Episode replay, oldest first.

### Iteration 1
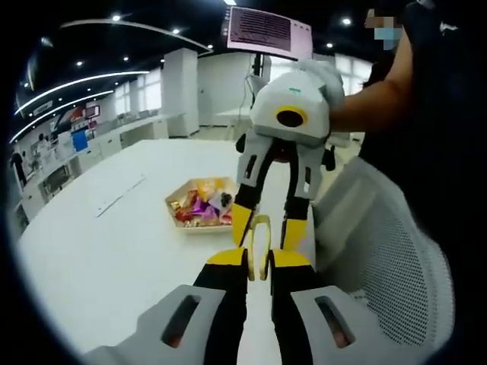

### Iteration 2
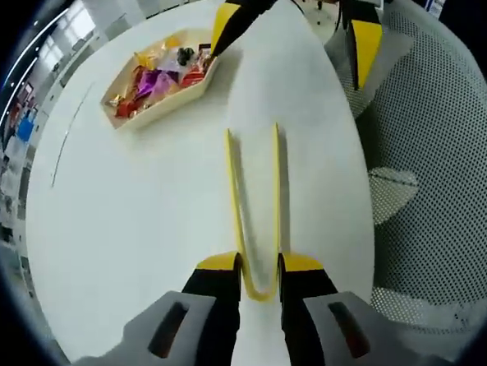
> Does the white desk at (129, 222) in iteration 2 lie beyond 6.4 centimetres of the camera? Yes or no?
Yes
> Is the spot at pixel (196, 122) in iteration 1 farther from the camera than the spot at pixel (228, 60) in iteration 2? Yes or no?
Yes
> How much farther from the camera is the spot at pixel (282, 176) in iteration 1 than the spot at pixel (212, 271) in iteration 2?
45 centimetres
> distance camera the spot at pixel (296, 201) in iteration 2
14 centimetres
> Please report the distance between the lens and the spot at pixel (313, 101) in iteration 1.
11 centimetres
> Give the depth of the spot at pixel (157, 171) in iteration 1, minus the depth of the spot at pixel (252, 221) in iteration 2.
41 centimetres
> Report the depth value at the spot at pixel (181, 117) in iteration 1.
372 centimetres
